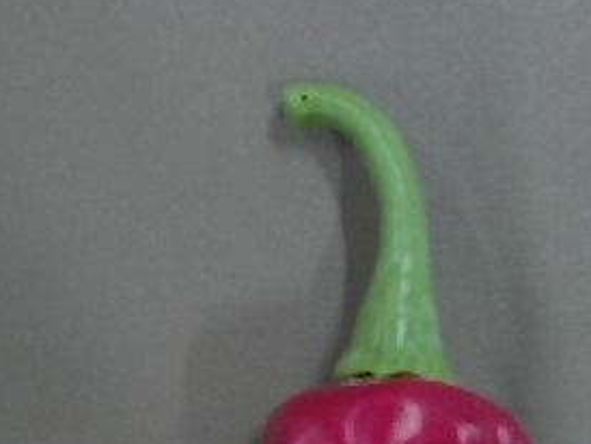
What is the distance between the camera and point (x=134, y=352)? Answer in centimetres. 16.0 cm
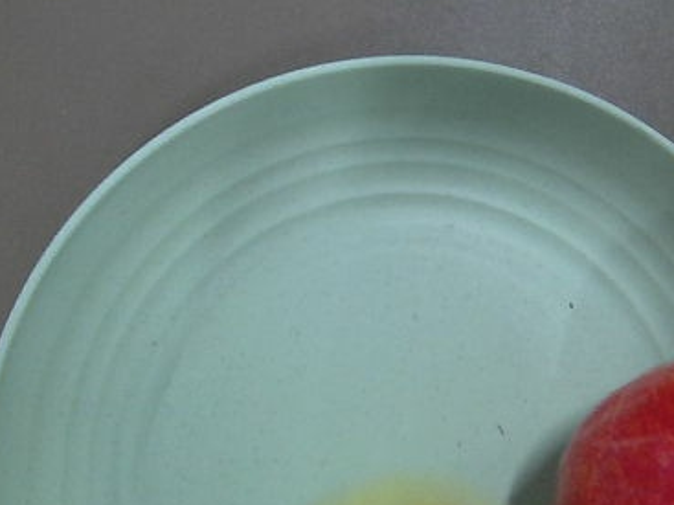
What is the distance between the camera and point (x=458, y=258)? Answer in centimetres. 24.6 cm
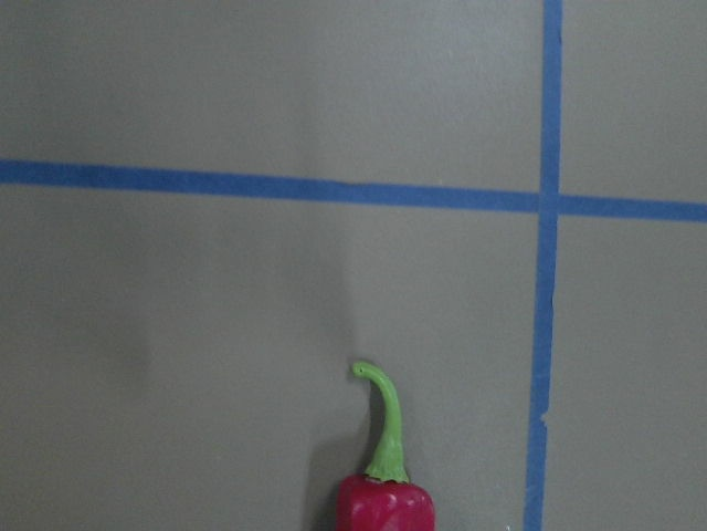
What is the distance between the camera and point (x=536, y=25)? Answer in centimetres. 23.9 cm
